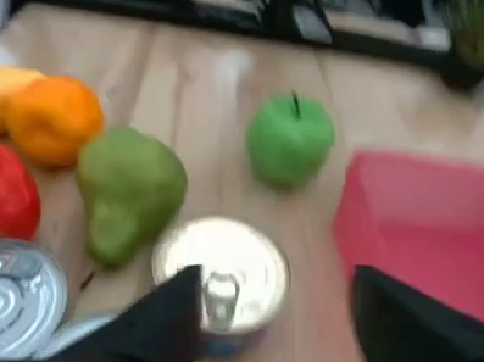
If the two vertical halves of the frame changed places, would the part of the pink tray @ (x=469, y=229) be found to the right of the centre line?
no
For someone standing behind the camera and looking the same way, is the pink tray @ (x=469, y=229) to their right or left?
right
